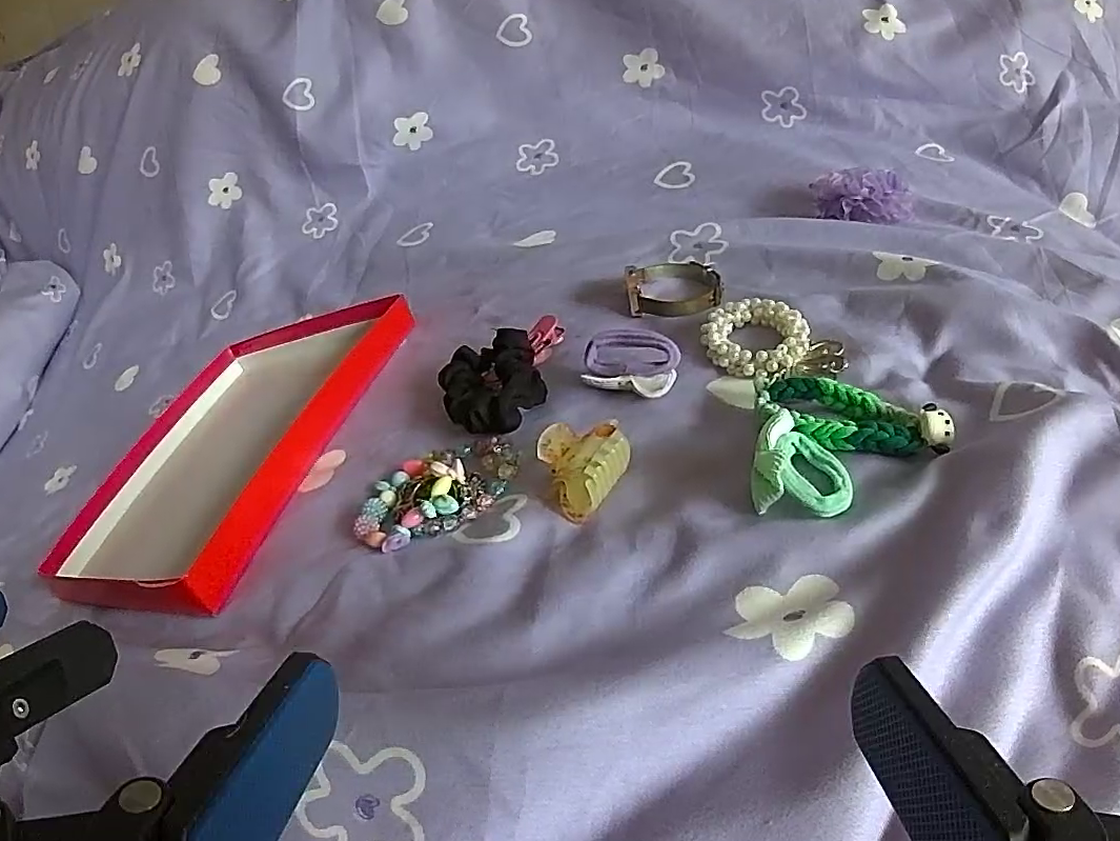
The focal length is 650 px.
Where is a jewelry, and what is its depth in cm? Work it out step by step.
Position in the image: (777, 315)
Edges: (703, 338), (810, 338)
Apparent span = 810 - 703 = 107 px
Physical span ≈ 5.6 cm
Distance from the camera = focal length × physical span / apparent span = 650 × 5.6 / 107 = 34.0 cm
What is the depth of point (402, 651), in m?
0.221
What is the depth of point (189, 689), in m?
0.202
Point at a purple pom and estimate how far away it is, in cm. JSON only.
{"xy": [859, 197], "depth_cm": 39.5}
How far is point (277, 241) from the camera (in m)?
0.612
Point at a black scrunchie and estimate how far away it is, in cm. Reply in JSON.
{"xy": [485, 386], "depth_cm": 34.9}
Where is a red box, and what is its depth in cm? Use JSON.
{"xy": [169, 534], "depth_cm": 36.2}
